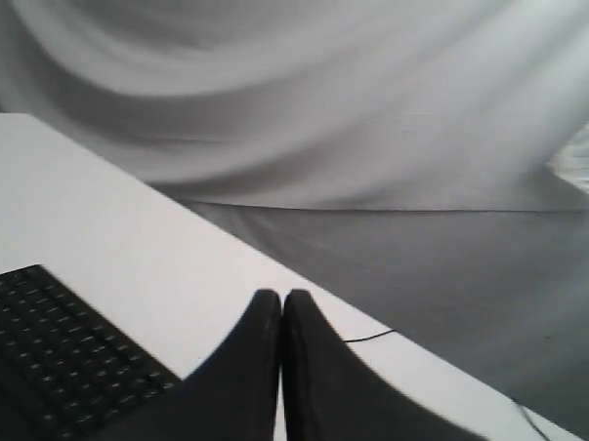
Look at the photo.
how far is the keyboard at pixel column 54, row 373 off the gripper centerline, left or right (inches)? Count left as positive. +7.5
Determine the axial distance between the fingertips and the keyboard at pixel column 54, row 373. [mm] 249
